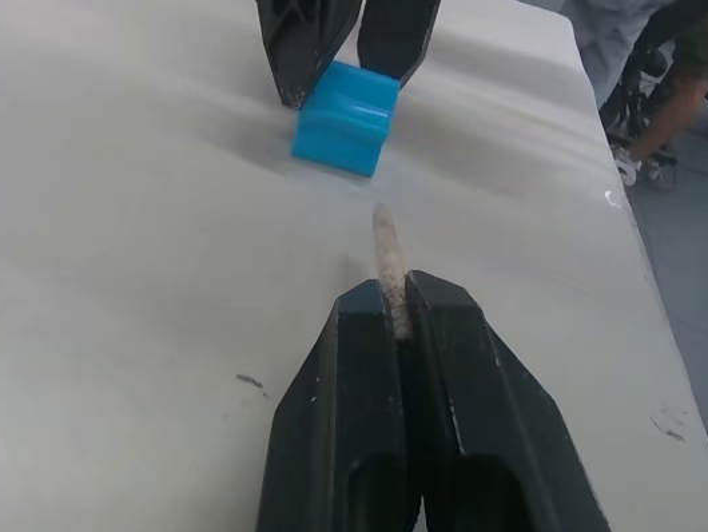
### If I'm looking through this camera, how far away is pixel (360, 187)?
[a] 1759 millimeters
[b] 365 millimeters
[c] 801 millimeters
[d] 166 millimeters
d

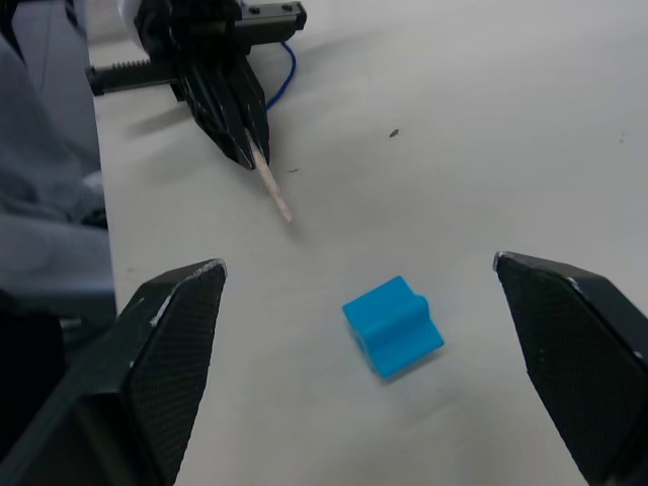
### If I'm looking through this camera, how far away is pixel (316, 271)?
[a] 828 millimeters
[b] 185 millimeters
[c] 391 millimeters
b

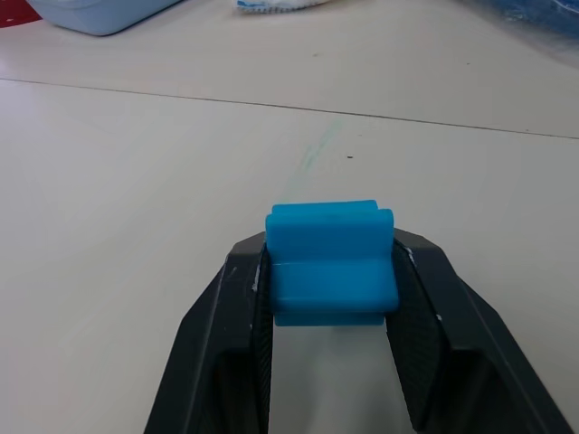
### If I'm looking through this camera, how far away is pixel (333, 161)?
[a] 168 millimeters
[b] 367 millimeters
a

